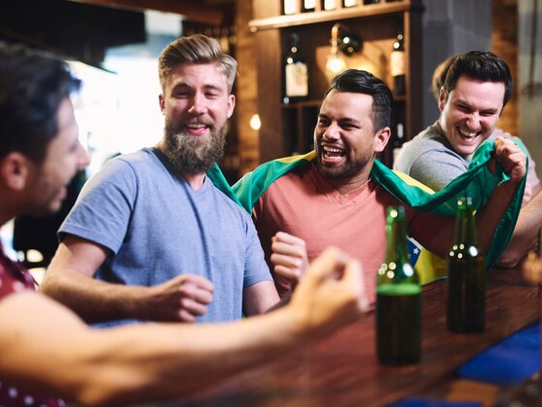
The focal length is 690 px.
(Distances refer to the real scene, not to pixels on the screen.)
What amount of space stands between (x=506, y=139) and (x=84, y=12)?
235 inches

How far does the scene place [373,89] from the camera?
2560mm

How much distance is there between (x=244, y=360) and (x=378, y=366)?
1.20ft

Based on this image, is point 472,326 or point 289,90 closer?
point 472,326

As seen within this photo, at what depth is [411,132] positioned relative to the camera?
412 cm

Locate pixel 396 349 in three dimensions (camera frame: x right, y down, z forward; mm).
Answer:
(217, 251, 1197)

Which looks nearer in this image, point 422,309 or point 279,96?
point 422,309

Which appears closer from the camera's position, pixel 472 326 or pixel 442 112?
pixel 472 326

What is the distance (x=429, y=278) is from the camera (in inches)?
97.8

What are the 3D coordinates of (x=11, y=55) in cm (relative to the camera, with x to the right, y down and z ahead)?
(-42, -24, 111)

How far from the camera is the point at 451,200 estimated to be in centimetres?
235

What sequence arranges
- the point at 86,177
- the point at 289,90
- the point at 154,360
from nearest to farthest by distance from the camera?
the point at 154,360
the point at 289,90
the point at 86,177

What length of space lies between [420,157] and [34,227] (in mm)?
3365

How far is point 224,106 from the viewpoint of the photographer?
2.22 m

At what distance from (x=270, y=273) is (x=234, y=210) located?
26 centimetres

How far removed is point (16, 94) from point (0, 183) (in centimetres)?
14

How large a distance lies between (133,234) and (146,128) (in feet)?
19.9

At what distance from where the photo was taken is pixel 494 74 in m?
2.80

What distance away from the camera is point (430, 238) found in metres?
2.42

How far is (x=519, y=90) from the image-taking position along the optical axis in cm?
580

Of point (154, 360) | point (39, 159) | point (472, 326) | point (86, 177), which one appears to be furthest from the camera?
point (86, 177)

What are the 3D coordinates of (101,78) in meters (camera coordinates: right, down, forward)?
(-1.82, -1.34, 7.45)

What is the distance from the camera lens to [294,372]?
113cm
